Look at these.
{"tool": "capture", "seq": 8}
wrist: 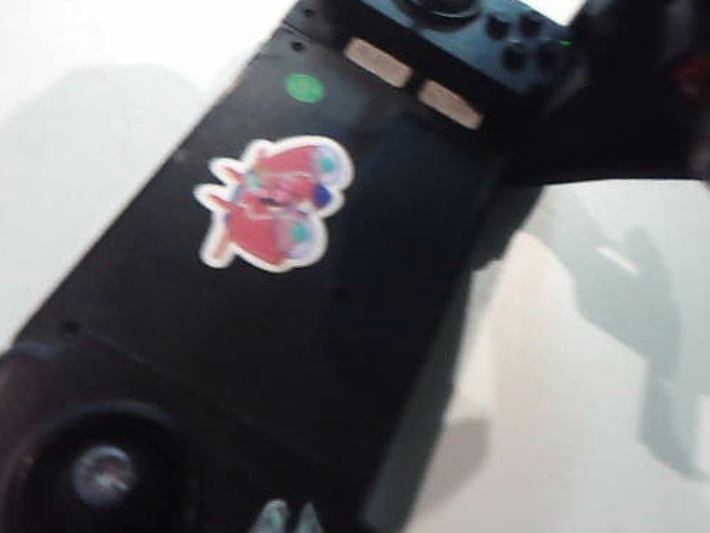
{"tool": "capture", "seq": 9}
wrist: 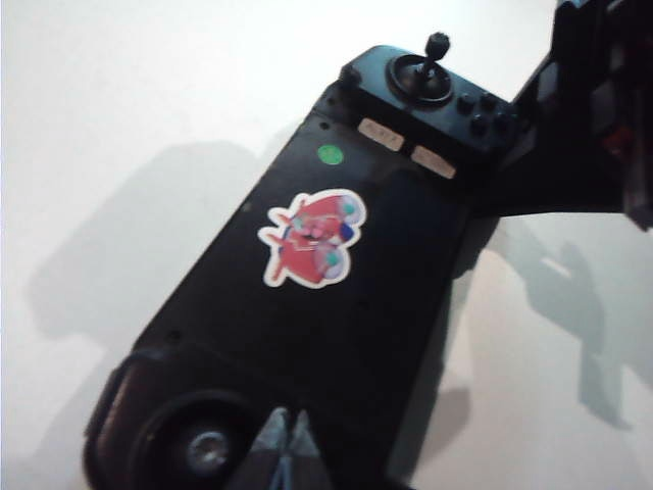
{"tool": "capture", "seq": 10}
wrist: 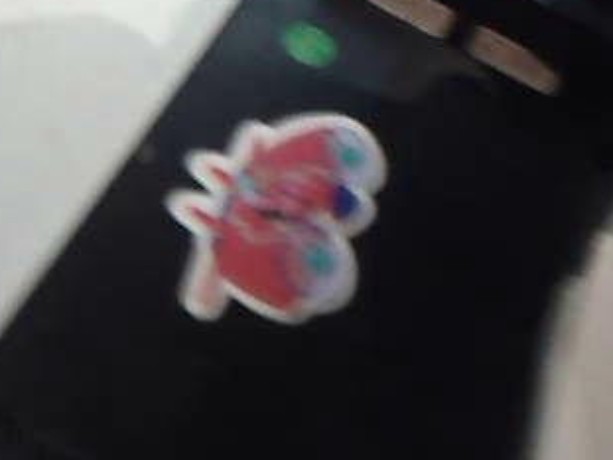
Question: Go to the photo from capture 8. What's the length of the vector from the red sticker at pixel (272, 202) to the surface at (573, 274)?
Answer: Around 0.120 m

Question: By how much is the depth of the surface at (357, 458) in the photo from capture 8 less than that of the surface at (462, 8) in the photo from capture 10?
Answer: 0.051 m

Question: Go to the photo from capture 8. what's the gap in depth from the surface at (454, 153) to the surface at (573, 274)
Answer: Around 0.041 m

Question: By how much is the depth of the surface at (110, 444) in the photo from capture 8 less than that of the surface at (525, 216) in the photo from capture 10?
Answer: 0.055 m

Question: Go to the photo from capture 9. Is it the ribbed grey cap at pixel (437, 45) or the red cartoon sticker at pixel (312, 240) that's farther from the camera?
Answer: The ribbed grey cap

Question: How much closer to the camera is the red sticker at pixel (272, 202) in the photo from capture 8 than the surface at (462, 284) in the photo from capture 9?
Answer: 0.048 m

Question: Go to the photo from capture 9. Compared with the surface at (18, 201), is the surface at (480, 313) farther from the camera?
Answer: Yes

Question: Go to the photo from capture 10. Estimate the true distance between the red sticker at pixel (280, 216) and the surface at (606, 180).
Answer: Around 0.076 m

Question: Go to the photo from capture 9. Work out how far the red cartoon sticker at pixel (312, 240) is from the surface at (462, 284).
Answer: Around 0.085 m

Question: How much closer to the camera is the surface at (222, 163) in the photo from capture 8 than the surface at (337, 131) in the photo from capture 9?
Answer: 0.026 m

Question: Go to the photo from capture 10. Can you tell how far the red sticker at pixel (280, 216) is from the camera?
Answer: Around 0.153 m

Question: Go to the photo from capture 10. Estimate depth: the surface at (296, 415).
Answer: Around 0.137 m

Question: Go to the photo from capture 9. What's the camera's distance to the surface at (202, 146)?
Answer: Around 0.197 m

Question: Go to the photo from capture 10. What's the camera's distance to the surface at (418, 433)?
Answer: Around 0.143 m

